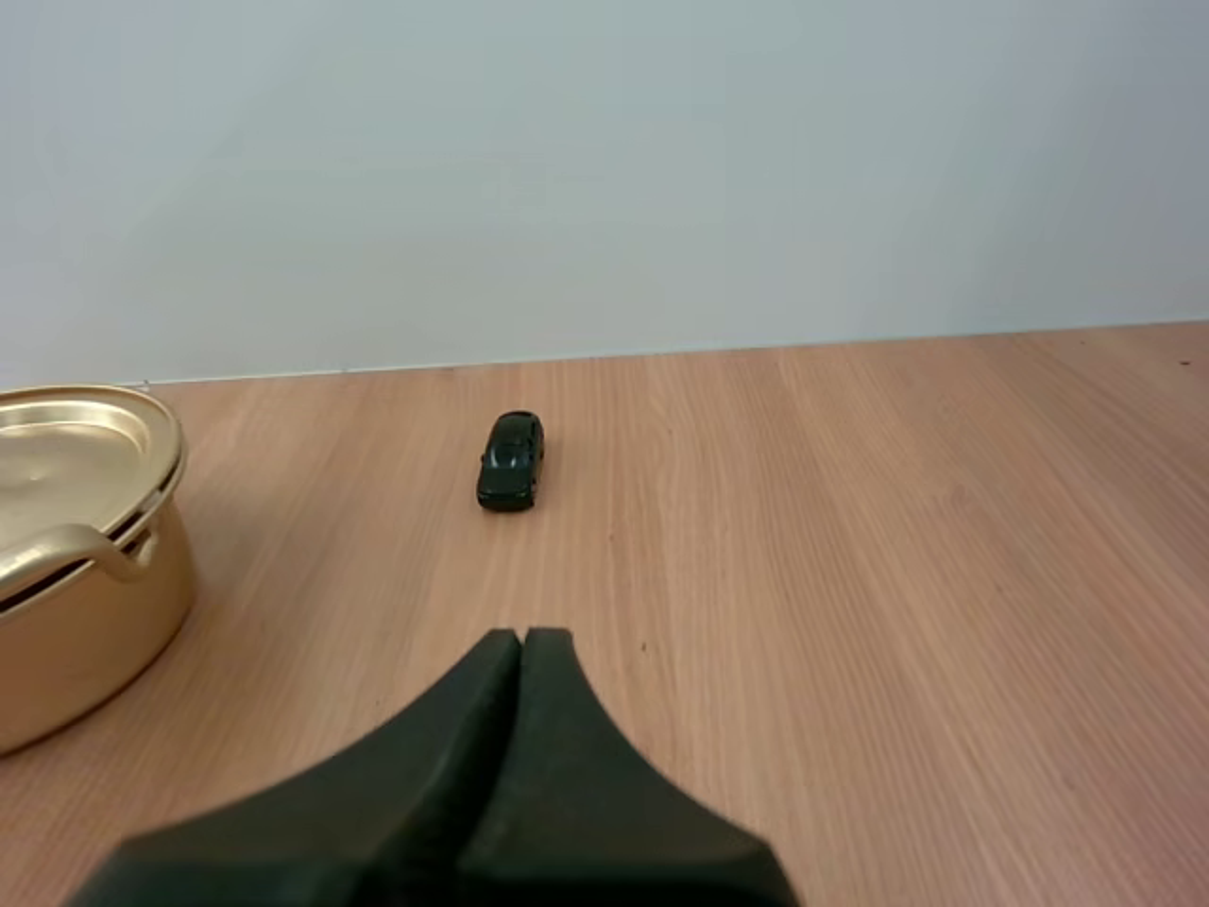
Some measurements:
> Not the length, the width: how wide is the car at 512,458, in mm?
29 millimetres
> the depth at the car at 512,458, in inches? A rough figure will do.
14 inches
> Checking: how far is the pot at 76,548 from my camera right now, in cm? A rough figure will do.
22 centimetres
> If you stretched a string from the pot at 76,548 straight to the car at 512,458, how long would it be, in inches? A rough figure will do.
7 inches
